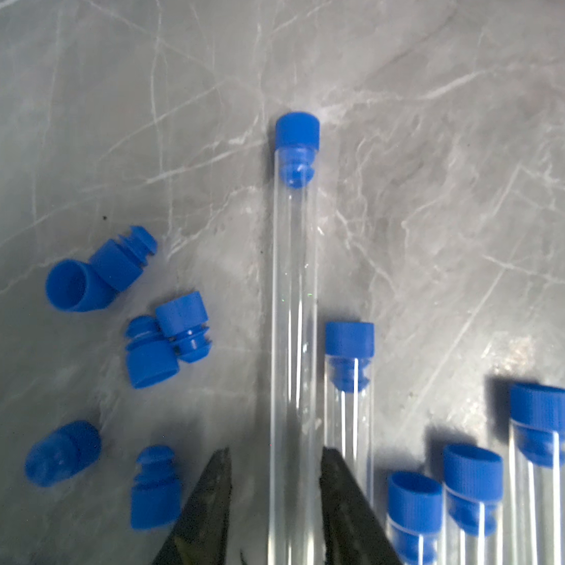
To line the hand up with the blue stopper seen at x=156, y=493, how far left or right, and how far up or down? In inches, please. Use a full sentence.
=> Pointing the fingers straight at the blue stopper seen at x=156, y=493 calls for a shift of 1.5 inches to the left and 0.7 inches down.
To line the hand up with the test tube seen at x=542, y=406, how far left or right, and how far up or down? In inches, please. Use a full sentence.
=> Pointing the fingers straight at the test tube seen at x=542, y=406 calls for a shift of 2.9 inches to the right and 0.5 inches up.
How far must the jaws travel forward to reach the level of the test tube seen at x=542, y=406? In inches, please. Use a full sentence.
=> Only counting the approach direction, the test tube seen at x=542, y=406 is forward of the fingertip plane by 0.3 inches.
